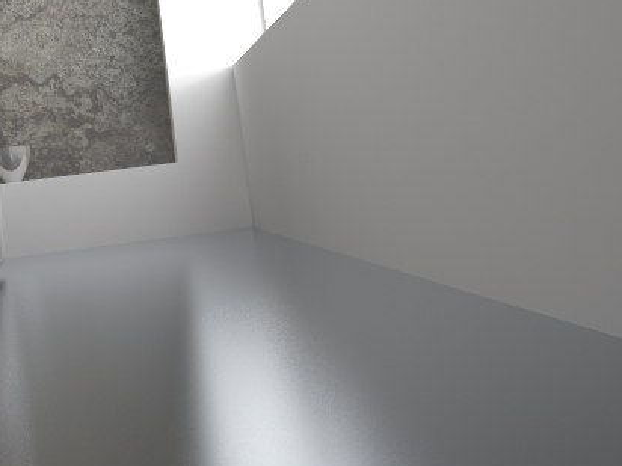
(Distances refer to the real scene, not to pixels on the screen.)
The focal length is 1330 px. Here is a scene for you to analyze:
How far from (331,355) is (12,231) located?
513cm

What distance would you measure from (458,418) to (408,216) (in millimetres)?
1753

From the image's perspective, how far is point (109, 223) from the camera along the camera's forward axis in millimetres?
7115

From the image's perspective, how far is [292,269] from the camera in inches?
157

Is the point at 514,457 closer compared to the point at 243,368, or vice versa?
the point at 514,457

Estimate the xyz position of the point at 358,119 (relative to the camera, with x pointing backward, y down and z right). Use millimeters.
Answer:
(-3759, -316, 134)

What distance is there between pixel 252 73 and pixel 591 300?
4276 mm

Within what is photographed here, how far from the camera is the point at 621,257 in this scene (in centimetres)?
195

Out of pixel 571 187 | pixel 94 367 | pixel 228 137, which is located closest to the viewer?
pixel 571 187

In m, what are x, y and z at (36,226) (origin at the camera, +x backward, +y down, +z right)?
(-7.06, -0.03, -1.45)

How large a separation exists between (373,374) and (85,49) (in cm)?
570

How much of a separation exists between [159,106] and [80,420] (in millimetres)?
5670

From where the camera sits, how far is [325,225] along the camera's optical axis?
4652mm

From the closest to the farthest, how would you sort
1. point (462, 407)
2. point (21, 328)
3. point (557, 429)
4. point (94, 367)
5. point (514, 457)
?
point (514, 457) < point (557, 429) < point (462, 407) < point (94, 367) < point (21, 328)

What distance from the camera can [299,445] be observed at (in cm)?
152

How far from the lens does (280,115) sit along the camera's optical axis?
545 cm

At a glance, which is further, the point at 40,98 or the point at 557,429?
the point at 40,98

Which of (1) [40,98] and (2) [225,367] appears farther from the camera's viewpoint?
(1) [40,98]

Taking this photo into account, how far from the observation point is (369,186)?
3750 mm

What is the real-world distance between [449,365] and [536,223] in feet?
1.51

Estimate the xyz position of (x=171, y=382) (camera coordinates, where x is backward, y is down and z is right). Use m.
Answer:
(-2.08, 0.22, -0.21)

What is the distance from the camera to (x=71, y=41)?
7.32m

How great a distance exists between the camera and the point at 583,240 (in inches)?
82.3
